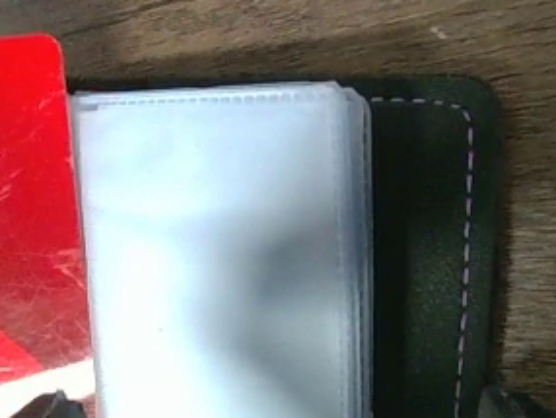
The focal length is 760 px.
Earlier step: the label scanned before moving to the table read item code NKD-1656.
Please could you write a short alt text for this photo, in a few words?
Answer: Open card holder with clear sleeves on wood
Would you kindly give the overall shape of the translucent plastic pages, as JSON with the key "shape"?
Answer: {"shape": "rectangular"}
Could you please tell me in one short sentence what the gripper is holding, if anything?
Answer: The gripper does not appear to be holding anything.
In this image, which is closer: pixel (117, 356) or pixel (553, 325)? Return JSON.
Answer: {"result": "pixel (553, 325)"}
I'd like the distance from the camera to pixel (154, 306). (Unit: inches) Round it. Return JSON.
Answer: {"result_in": 5}
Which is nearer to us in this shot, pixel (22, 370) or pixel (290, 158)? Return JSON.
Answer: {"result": "pixel (290, 158)"}
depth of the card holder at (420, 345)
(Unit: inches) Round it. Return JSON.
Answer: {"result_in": 4}
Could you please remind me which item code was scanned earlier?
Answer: NKD-1656
